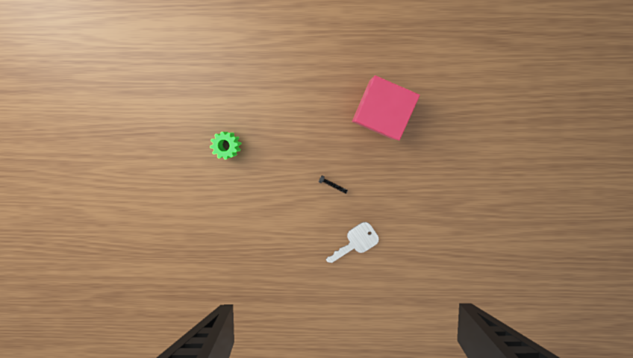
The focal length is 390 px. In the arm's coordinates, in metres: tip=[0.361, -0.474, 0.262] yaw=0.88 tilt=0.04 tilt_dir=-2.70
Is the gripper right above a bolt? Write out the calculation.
Bolt: at (332, 184)
Spot straight below the gripper: (331, 186)
Offset right in the picture ≈ 0.001 m
Offset up in the picture ≈ 0.002 m
Picture right, in the arm's axes = (cos(yaw), sin(yaw)) = (cos(0.88), sin(0.88)) = (0.637, 0.771)
Picture up, in the arm's axes = (-sin(yaw), cos(yaw)) = (-0.771, 0.637)
Move = offset right * picture right + offset up * picture up = 0.001 * (0.637, 0.771) + 0.002 * (-0.771, 0.637) = (-0.001, 0.002) m
New position = tip + move = (0.361, -0.474) + (-0.001, 0.002) = (0.360, -0.472) m
Distance to move = sqrt((-0.001)^2 + 0.002^2) = 0.002 m
Lined up (within 0.02 m)? 0.002 < 0.02, so yes
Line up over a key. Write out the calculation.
Key: at (357, 241)
Spot straight below the gripper: (331, 186)
Offset right in the picture ≈ 0.026 m
Offset up in the picture ≈ -0.055 m
Picture right, in the arm's axes = (cos(yaw), sin(yaw)) = (cos(0.88), sin(0.88)) = (0.637, 0.771)
Picture up, in the arm's axes = (-sin(yaw), cos(yaw)) = (-0.771, 0.637)
Move = offset right * picture right + offset up * picture up = 0.026 * (0.637, 0.771) + (-0.055) * (-0.771, 0.637) = (0.059, -0.015) m
New position = tip + move = (0.361, -0.474) + (0.059, -0.015) = (0.420, -0.489) m
Distance to move = sqrt(0.059^2 + (-0.015)^2) = 0.061 m
Lined up before moving (within 0.02 m)? 0.061 >= 0.02, so no
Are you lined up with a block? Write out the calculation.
Block: at (385, 108)
Spot straight below the gripper: (331, 186)
Offset right in the picture ≈ 0.045 m
Offset up in the picture ≈ 0.073 m
Picture right, in the arm's axes = (cos(yaw), sin(yaw)) = (cos(0.88), sin(0.88)) = (0.637, 0.771)
Picture up, in the arm's axes = (-sin(yaw), cos(yaw)) = (-0.771, 0.637)
Move = offset right * picture right + offset up * picture up = 0.045 * (0.637, 0.771) + 0.073 * (-0.771, 0.637) = (-0.028, 0.081) m
New position = tip + move = (0.361, -0.474) + (-0.028, 0.081) = (0.333, -0.393) m
Distance to move = sqrt((-0.028)^2 + 0.081^2) = 0.086 m
Lined up (within 0.02 m)? 0.086 >= 0.02, so no
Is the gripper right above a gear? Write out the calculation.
Gear: at (220, 147)
Spot straight below the gripper: (331, 186)
Offset right in the picture ≈ -0.106 m
Offset up in the picture ≈ 0.038 m
Picture right, in the arm's axes = (cos(yaw), sin(yaw)) = (cos(0.88), sin(0.88)) = (0.637, 0.771)
Picture up, in the arm's axes = (-sin(yaw), cos(yaw)) = (-0.771, 0.637)
Move = offset right * picture right + offset up * picture up = -0.106 * (0.637, 0.771) + 0.038 * (-0.771, 0.637) = (-0.097, -0.058) m
New position = tip + move = (0.361, -0.474) + (-0.097, -0.058) = (0.264, -0.532) m
Distance to move = sqrt((-0.097)^2 + (-0.058)^2) = 0.113 m
Lined up (within 0.02 m)? 0.113 >= 0.02, so no
